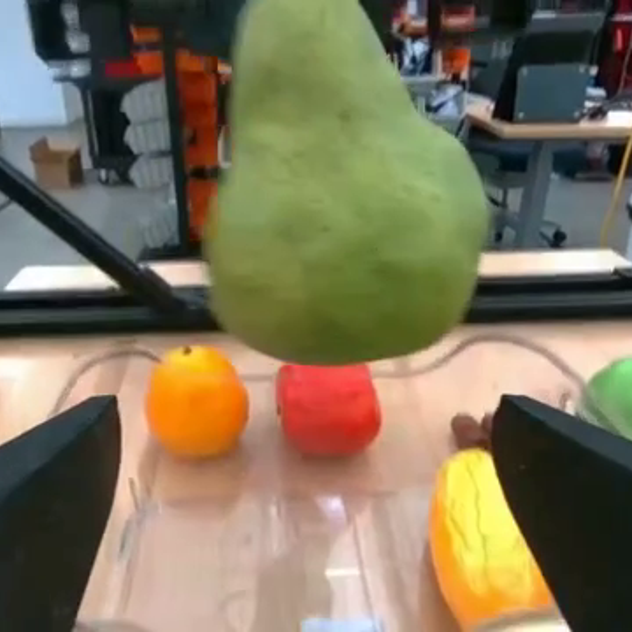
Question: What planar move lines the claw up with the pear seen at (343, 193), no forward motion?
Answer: 0.8 cm right, 3.9 cm up

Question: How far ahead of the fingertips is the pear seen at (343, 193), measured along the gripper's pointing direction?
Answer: 1.9 cm

